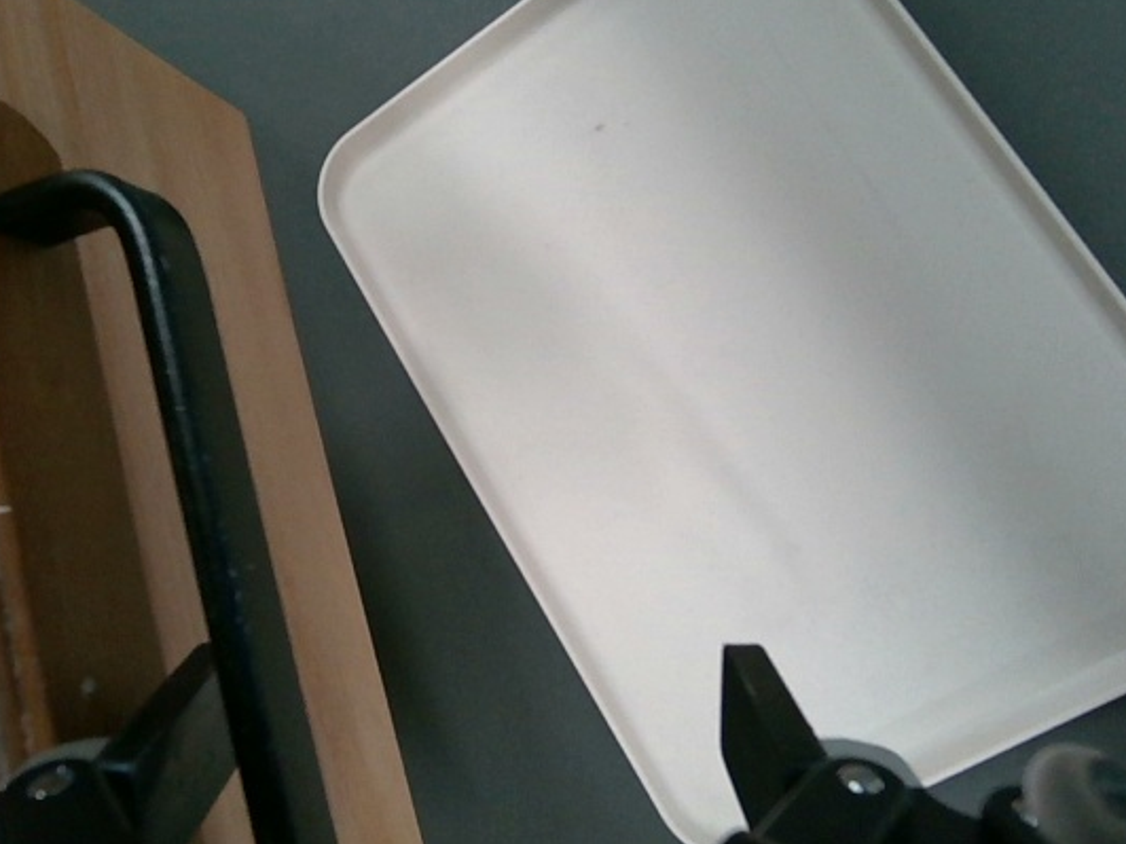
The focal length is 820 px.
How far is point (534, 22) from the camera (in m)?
0.397
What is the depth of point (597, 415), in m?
0.379
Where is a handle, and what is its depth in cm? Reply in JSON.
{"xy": [51, 210], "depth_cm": 13.8}
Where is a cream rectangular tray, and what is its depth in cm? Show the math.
Location: (775, 369)
Endpoints: (496, 521), (1051, 204)
Size in the image = sqrt((1051 - 496)^2 + (521 - 204)^2) = 639 px
Real size: about 27.5 cm
Depth = focal length * real size / size in the image = 820 * 27.5 / 639 = 35.3 cm
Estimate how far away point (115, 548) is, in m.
0.143
